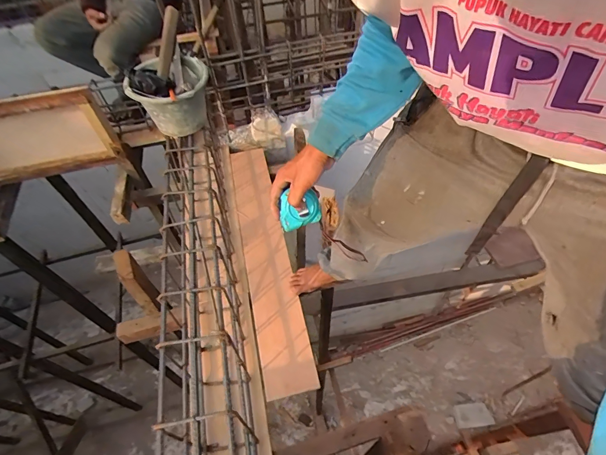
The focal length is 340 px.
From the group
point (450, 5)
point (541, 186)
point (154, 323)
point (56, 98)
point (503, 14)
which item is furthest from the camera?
point (56, 98)

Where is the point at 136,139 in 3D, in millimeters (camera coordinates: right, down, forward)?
(-762, -400, 1573)

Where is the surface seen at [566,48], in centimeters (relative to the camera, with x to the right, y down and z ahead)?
(17.9, -12.2, 23.4)

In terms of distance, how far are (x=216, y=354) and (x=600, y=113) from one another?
1027 mm

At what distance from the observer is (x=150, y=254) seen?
2.597 m

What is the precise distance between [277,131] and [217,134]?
0.964 ft

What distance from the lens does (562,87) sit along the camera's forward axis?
0.864 ft

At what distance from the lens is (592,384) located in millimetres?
737

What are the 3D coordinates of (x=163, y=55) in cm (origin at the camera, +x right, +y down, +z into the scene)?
(-44.2, -54.1, 108.7)

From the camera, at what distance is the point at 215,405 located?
943 mm

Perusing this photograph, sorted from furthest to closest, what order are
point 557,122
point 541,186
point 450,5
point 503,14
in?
point 541,186, point 557,122, point 450,5, point 503,14

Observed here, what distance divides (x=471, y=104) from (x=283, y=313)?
88.7 centimetres

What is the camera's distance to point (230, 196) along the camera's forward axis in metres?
1.433

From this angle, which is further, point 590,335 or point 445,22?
point 590,335

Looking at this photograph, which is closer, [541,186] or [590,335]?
[541,186]

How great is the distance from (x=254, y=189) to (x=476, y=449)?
1.601 metres

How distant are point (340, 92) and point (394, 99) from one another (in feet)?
0.263

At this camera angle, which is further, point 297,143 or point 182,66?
point 297,143

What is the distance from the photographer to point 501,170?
0.568 m

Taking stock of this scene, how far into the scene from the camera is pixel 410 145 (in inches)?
24.72

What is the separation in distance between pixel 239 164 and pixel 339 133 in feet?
3.719

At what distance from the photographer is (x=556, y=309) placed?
72.6 cm

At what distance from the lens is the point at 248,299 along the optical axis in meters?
1.137
